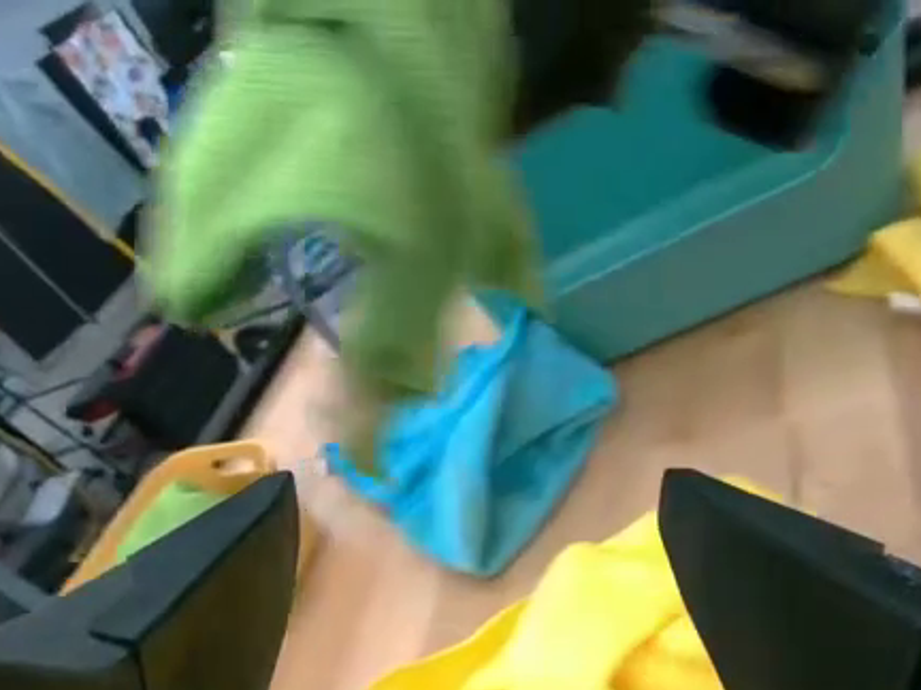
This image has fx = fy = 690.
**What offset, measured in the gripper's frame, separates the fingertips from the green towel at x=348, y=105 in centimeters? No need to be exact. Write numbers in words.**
Left two centimetres; up six centimetres; forward seven centimetres

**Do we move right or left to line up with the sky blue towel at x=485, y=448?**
Right

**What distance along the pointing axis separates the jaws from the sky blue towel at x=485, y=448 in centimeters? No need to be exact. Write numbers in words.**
Twenty-five centimetres

